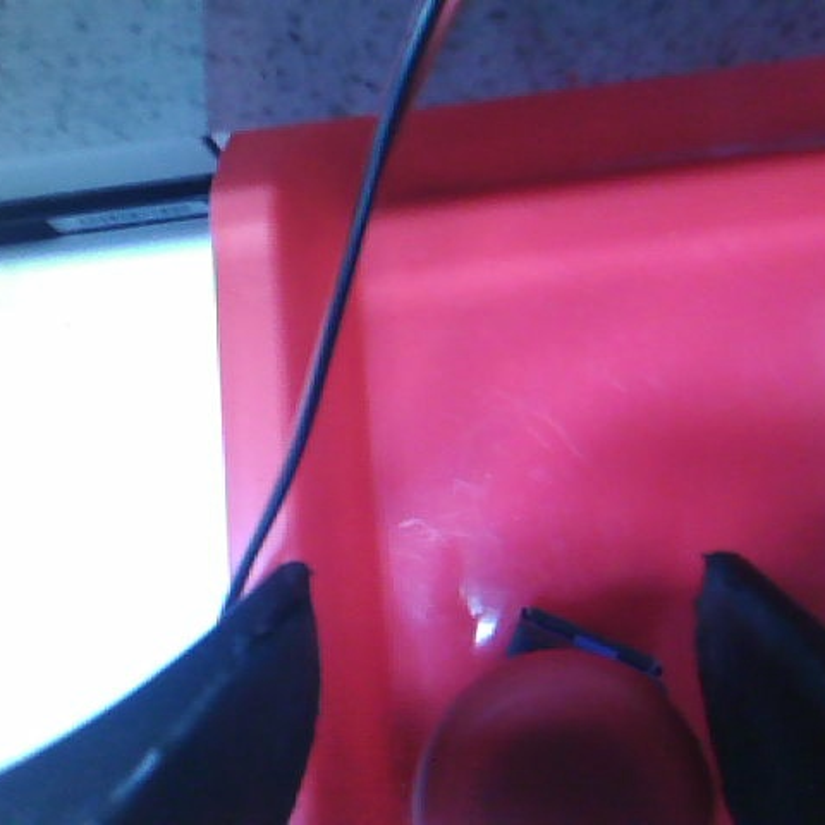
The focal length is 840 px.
Operator: How far are the gripper fingertips from the red tray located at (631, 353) (mm)?
Robot: Around 91 mm, I'd say.
